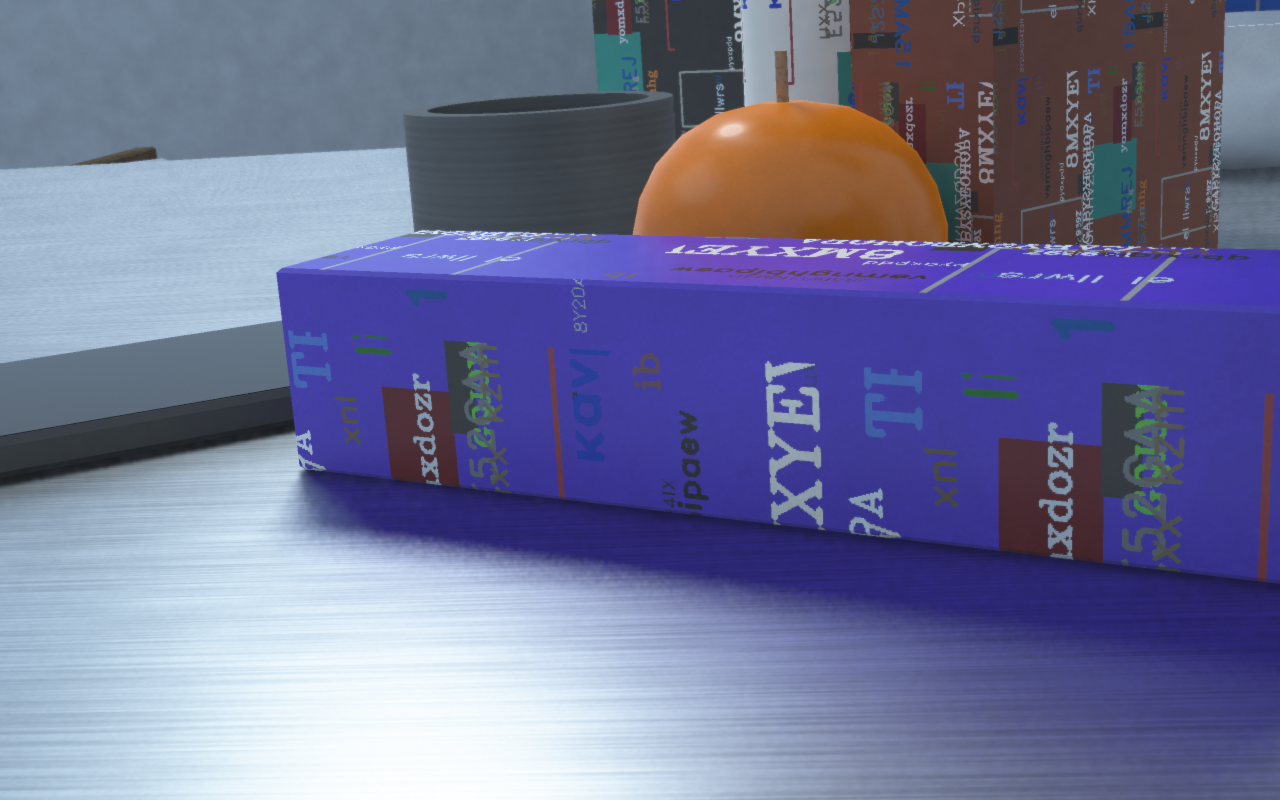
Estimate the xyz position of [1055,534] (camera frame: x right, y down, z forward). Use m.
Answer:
(0.060, 0.020, 0.229)

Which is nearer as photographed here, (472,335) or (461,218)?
(472,335)

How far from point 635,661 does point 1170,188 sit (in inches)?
8.85

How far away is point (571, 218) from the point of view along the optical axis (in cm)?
50.6

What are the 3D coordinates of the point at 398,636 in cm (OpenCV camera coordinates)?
(-3.3, 3.3, 21.7)

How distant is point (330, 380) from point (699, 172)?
0.265 feet

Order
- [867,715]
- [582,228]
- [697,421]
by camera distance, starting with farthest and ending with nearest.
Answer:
1. [582,228]
2. [697,421]
3. [867,715]

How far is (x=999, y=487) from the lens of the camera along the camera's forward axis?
23.1 centimetres

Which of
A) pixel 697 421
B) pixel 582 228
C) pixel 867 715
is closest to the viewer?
pixel 867 715

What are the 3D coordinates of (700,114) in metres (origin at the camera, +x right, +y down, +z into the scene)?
(0.027, -0.129, 0.712)

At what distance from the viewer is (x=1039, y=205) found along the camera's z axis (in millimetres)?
338

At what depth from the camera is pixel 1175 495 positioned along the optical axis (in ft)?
0.719

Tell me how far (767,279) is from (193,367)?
0.160 metres

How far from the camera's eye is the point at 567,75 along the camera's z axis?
4.122 metres

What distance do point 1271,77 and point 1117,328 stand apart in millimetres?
414

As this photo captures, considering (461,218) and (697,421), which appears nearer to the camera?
(697,421)

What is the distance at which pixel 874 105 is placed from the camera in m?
0.345

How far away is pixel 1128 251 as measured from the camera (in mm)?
252

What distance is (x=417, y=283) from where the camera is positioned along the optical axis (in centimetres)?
27.4

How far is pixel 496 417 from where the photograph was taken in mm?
273

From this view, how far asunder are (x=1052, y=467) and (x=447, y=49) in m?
3.800

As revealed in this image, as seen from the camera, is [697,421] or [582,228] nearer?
[697,421]

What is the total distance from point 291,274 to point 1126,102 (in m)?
0.190
